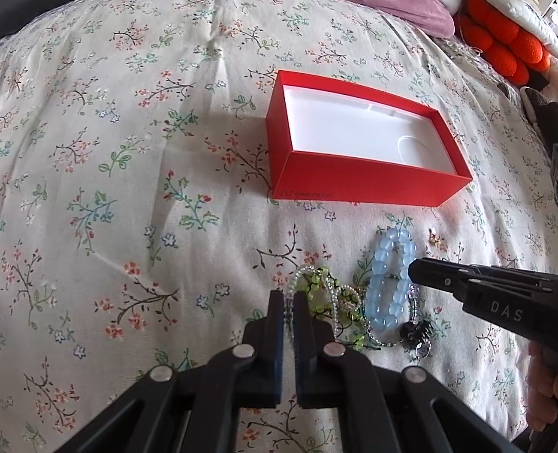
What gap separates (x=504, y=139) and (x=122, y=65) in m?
0.629

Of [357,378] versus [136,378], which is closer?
[357,378]

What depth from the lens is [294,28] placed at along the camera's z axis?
28.9cm

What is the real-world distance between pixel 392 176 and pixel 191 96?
19.4 cm

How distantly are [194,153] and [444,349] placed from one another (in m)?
0.265

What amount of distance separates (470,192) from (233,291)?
11.57 inches

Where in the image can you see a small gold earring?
(437, 237)

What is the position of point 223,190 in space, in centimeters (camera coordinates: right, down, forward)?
(-4.1, -2.7, 19.2)

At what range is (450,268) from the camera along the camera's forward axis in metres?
0.151

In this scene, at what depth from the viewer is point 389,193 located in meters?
0.208

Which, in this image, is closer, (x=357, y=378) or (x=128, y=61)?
(x=357, y=378)

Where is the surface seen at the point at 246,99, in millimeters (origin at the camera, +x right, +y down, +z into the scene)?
(-32, -125, 238)

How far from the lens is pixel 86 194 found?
164 mm

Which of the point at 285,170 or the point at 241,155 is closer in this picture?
the point at 285,170

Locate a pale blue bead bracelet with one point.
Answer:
[388, 280]

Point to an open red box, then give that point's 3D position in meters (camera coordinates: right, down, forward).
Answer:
(366,177), at (0.063, -0.036, 0.183)

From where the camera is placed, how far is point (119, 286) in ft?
0.478

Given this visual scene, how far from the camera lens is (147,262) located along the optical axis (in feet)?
0.517

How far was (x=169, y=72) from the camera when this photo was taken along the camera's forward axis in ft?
0.743

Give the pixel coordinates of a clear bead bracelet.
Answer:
(302, 273)

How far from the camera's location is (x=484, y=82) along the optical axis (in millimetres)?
402
